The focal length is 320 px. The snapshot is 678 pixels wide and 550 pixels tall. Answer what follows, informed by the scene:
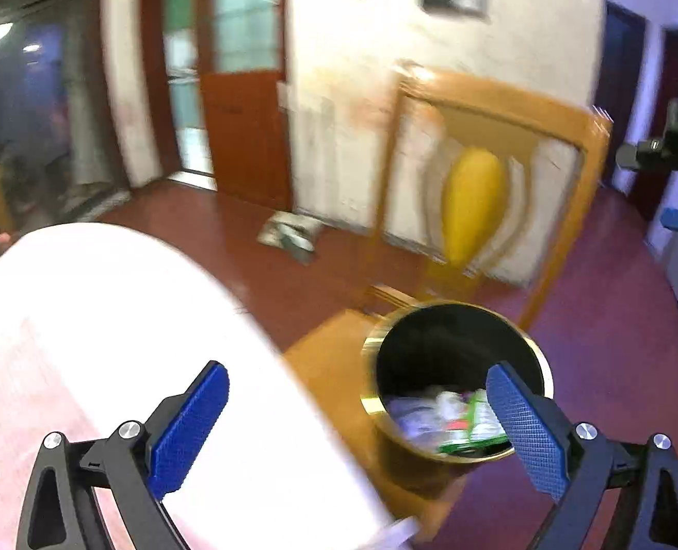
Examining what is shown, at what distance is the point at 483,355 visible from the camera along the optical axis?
0.46 metres

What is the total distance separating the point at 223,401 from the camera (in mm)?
105

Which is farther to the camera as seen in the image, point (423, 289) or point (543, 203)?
point (543, 203)

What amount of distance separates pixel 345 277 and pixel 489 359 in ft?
3.54

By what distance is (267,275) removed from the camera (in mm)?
1520

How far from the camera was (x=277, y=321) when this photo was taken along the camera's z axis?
1.30 m

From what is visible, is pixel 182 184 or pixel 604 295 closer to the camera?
pixel 604 295

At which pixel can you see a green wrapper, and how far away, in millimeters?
(477, 427), 373 millimeters

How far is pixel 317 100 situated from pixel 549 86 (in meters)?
1.06

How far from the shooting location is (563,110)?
36.6cm

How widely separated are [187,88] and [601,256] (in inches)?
136.87

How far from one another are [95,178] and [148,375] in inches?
114.99

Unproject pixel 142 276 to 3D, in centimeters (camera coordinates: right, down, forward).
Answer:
(-23.3, 0.2, 32.6)

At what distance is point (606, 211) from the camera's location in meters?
2.13

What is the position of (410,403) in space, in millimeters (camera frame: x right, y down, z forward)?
(106, 196, 445)

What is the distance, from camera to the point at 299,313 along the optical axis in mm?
1338

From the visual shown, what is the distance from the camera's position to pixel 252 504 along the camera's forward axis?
158 millimetres
